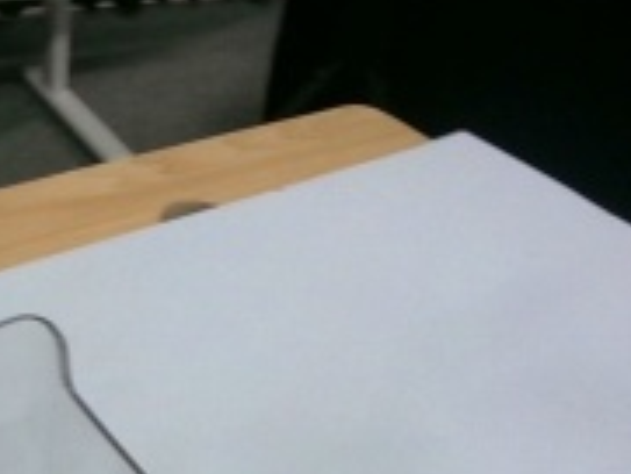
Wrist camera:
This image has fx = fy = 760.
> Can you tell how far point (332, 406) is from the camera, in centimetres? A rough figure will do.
34 centimetres
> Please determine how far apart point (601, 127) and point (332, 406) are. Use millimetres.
998 millimetres
